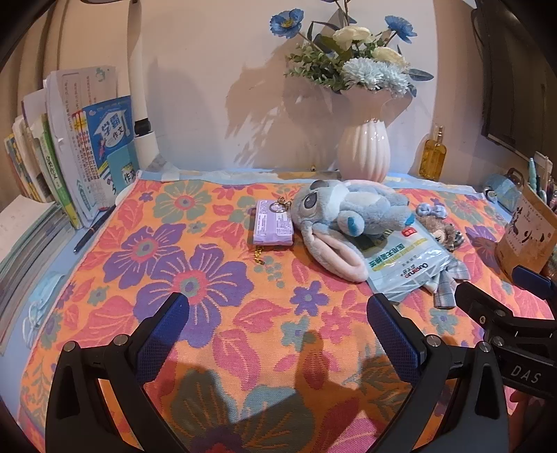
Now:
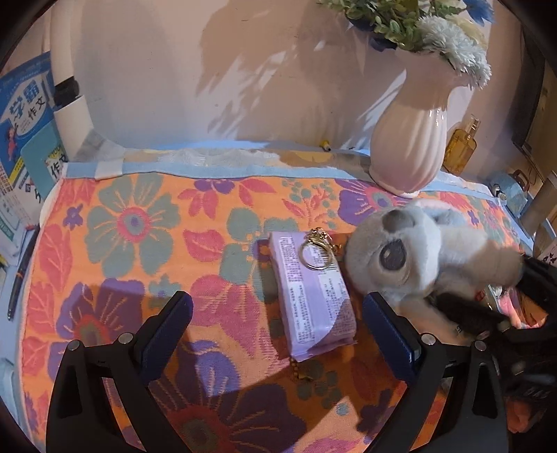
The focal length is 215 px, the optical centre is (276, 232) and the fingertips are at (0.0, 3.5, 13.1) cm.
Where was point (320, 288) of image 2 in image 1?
[275, 217]
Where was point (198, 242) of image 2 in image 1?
[220, 209]
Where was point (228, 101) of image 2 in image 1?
[246, 142]
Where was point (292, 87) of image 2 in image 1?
[286, 130]
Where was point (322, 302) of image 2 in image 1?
[274, 221]
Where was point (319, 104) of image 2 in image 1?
[305, 140]
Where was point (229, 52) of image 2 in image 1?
[244, 110]
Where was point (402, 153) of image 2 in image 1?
[351, 159]
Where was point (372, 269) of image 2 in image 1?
[300, 208]
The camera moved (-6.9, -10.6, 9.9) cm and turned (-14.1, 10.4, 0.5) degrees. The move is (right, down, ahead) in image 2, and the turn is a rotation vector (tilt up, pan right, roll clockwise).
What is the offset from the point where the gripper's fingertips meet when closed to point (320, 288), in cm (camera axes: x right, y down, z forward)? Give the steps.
Same point in image 1: (275, 217)
Lens distortion: small
With the camera's turn undone = (275, 217) rotated by (14.1, -10.4, -0.5) degrees = (234, 161)
Parallax in y = 161 - 288 = -127 px
Pixels from centre = 161 - 232 = -71 px
Depth = (focal length * move down - pixels from centre * move ahead) / parallax = (215 * (-10.6) - (-71) * 9.9) / (-127) = (-2279 - (-702.9)) / (-127) = -1576.1 / (-127) = 12.4 cm
Right of the camera = (x - centre x) * depth / focal length = (320 - 276) * 12.4 / 215 = 2.5 cm
Down from the camera = (y - centre y) * depth / focal length = (288 - 232) * 12.4 / 215 = 3.2 cm
Offset = (right, down, depth) - fingertips = (2.5, 3.2, 12.4) - (0.0, 3.5, 13.1) = (2.5, -0.3, -0.7) cm
Between the fingers? maybe
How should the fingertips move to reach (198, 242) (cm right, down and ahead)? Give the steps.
Same point in image 1: (220, 209)
Lens distortion: small
With the camera's turn undone = (220, 209) rotated by (14.1, -10.4, -0.5) degrees = (170, 150)
Parallax in y = 150 - 242 = -92 px
Pixels from centre = 150 - 232 = -82 px
Depth = (focal length * move down - pixels from centre * move ahead) / parallax = (215 * (-10.6) - (-82) * 9.9) / (-92) = (-2279 - (-811.8)) / (-92) = -1467.2 / (-92) = 15.9 cm
Right of the camera ~ -6.1 cm
Down from the camera ~ 0.8 cm
Offset = (right, down, depth) - fingertips = (-6.1, 0.8, 15.9) - (0.0, 3.5, 13.1) = (-6.1, -2.7, 2.8) cm
Between the fingers? no
